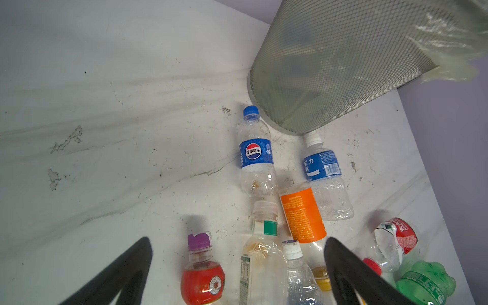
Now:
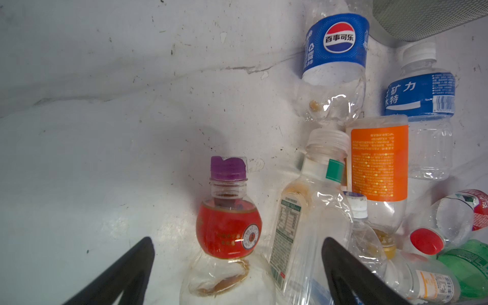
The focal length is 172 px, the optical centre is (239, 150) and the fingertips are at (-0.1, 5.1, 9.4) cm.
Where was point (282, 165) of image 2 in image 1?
[240, 230]
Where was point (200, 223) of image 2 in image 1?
[183, 284]
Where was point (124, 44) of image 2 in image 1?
[132, 177]
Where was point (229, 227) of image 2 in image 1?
[201, 281]
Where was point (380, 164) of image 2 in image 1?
[300, 216]
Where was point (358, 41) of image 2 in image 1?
[263, 151]
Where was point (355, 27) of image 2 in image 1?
[260, 144]
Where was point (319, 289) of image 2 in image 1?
out of view
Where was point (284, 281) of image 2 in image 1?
out of view
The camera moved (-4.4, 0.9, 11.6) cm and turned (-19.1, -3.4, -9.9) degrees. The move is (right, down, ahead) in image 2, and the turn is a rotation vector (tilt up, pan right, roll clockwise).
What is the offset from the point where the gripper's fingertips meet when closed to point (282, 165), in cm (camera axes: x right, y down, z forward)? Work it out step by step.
In image 1: (240, 230)
Lens distortion: small
Without the rotation = (240, 230) rotated by (19.1, 3.4, 9.9) degrees = (242, 168)
Disparity in x = 242 - 282 = -40 px
Pixels from centre = 242 - 239 = 3 px
Depth = (focal length * move right - pixels from centre * move ahead) / disparity = (172 * (-4.4) - 3 * 11.6) / (-40) = (-756.8 - 34.8) / (-40) = -791.6 / (-40) = 19.8 cm
Right of the camera = (x - centre x) * depth / focal length = (282 - 239) * 19.8 / 172 = 5.0 cm
Down from the camera = (y - centre y) * depth / focal length = (165 - 150) * 19.8 / 172 = 1.7 cm
Offset = (right, down, depth) - fingertips = (5.0, 1.7, 19.8) - (-0.1, 5.1, 9.4) = (5.1, -3.4, 10.4) cm
If I closed now, would that point be between the fingertips? no
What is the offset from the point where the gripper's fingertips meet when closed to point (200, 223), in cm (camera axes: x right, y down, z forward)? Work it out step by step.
In image 1: (183, 284)
Lens distortion: small, but non-square pixels can throw off triangulation
Depth by eye ≈ 13.9 cm
Right of the camera ≈ -3.2 cm
Down from the camera ≈ 5.5 cm
Offset = (right, down, depth) - fingertips = (-3.2, 5.5, 13.9) - (-0.1, 5.1, 9.4) = (-3.1, 0.4, 4.5) cm
If I closed now, would that point be between the fingertips? no
